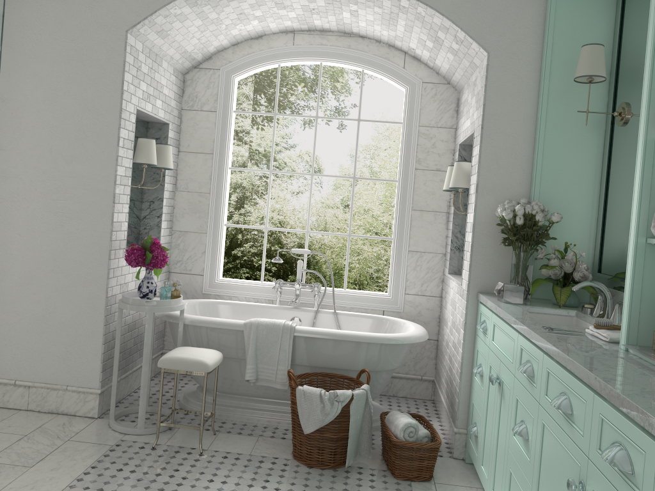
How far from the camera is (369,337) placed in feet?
13.1

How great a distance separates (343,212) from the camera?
401 inches

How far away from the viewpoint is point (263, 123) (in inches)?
405

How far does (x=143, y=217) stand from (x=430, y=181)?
2.54 meters

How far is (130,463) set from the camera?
3.39 meters

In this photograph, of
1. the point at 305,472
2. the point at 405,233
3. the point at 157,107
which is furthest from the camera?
the point at 405,233

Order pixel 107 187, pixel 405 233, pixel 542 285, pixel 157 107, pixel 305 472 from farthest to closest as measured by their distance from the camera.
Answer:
pixel 405 233, pixel 157 107, pixel 107 187, pixel 542 285, pixel 305 472

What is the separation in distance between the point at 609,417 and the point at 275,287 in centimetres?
342

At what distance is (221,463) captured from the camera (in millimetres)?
3490

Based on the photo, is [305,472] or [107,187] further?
[107,187]

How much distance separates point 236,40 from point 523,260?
10.4ft

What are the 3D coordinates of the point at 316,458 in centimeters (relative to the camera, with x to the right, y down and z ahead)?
(-7, 147, 352)

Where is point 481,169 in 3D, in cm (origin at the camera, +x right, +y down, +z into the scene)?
(103, -35, 381)

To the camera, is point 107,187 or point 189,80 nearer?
point 107,187

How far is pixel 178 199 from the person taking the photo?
520 centimetres

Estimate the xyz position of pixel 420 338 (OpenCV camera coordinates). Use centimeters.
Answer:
(68, 85, 414)

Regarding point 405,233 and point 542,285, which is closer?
point 542,285

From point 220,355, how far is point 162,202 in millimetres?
1681

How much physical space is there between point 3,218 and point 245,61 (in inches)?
94.1

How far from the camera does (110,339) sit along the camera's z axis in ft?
13.5

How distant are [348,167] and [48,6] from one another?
661cm

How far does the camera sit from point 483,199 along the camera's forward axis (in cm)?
381

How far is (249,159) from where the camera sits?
10311mm
